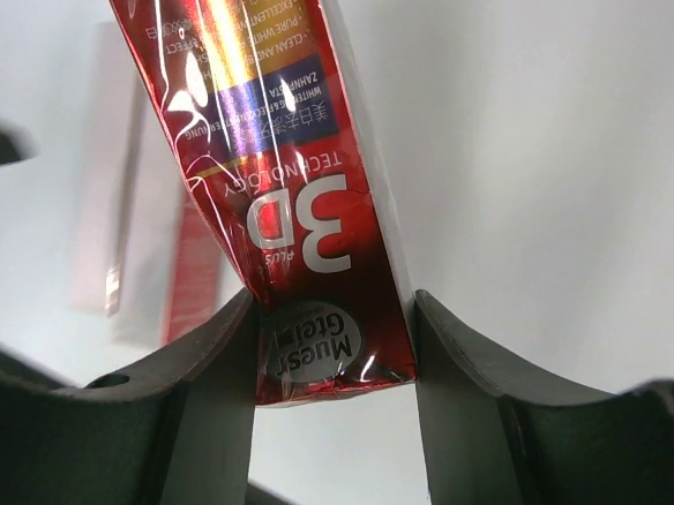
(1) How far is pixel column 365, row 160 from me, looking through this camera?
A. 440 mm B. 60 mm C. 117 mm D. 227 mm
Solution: C. 117 mm
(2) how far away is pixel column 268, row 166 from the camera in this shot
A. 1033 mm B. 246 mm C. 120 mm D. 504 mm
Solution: C. 120 mm
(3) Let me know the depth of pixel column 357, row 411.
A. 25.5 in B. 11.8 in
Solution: B. 11.8 in
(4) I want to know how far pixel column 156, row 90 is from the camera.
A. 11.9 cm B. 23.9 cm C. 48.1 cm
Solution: A. 11.9 cm
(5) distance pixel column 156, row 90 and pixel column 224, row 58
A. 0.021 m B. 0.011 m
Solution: A. 0.021 m
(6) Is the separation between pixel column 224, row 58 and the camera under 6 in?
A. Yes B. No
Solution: A. Yes
